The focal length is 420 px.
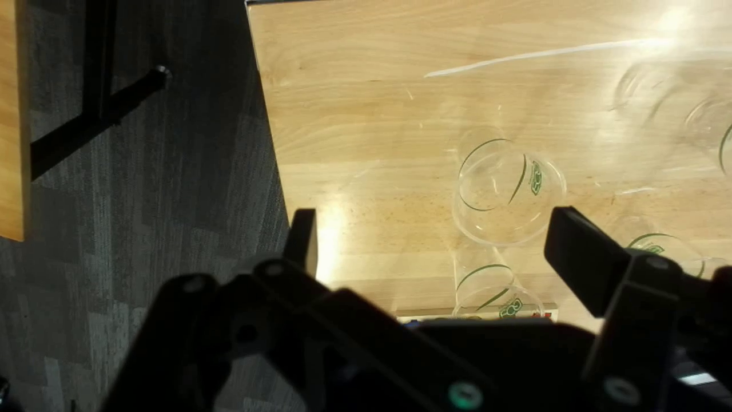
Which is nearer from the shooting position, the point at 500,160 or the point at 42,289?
the point at 500,160

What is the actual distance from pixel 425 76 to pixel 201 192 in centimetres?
131.0

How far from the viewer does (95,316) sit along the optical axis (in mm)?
1919

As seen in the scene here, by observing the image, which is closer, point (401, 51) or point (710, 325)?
point (710, 325)

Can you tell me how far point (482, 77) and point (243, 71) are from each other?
1.06 m

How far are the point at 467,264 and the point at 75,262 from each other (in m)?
1.82

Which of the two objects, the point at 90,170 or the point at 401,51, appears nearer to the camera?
the point at 401,51

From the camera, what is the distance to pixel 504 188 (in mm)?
471

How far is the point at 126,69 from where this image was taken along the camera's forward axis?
130.9cm

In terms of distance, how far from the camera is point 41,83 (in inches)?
52.47

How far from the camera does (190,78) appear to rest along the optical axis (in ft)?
4.33

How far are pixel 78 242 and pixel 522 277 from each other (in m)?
1.79

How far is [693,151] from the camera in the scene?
443 mm

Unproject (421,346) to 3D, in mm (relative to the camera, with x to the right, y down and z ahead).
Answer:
(10, 25, 76)

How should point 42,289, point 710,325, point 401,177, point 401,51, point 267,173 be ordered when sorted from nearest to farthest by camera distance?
1. point 710,325
2. point 401,51
3. point 401,177
4. point 267,173
5. point 42,289

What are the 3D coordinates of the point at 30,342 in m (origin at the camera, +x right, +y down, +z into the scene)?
(-1.636, 0.653, 2.039)

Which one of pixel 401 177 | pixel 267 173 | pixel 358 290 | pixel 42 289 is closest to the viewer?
pixel 401 177

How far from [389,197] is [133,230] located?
1502 millimetres

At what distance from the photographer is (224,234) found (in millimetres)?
1639

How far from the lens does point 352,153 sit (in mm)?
460

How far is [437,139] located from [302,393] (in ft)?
1.23

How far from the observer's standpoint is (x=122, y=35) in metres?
1.26

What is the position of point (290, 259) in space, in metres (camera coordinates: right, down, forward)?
(-0.022, 0.015, 0.121)
